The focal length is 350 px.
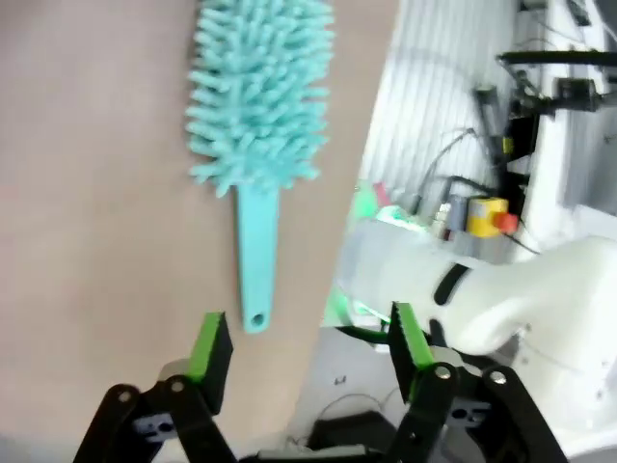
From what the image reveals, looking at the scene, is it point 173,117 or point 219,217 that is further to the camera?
point 219,217

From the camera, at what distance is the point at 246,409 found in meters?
0.34

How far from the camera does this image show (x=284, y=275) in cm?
32.2

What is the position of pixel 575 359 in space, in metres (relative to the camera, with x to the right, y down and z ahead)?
(0.242, 0.112, 0.245)

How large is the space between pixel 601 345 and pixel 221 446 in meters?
0.33

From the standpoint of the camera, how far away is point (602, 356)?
22.9 centimetres

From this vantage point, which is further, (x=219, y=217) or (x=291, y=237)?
(x=291, y=237)

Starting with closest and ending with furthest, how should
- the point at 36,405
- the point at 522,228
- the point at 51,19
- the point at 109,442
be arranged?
the point at 109,442, the point at 51,19, the point at 36,405, the point at 522,228

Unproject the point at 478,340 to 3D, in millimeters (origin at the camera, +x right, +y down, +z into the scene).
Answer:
(183, 114, 346)

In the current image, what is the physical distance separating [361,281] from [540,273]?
25.9cm

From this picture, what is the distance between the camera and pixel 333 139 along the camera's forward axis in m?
0.31

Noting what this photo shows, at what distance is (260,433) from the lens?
0.36m

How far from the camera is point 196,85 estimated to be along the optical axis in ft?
0.77

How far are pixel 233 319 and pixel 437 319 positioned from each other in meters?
0.23

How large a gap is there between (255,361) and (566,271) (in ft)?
1.04

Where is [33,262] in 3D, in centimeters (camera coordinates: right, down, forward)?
(-20.7, 1.9, 20.2)

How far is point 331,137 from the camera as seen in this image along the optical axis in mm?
310

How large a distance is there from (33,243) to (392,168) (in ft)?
1.63

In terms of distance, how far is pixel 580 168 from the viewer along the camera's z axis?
0.76m

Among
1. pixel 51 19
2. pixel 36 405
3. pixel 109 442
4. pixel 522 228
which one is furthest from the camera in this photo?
pixel 522 228

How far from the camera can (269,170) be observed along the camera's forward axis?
0.862 feet

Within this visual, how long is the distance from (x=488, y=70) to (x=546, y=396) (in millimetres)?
645
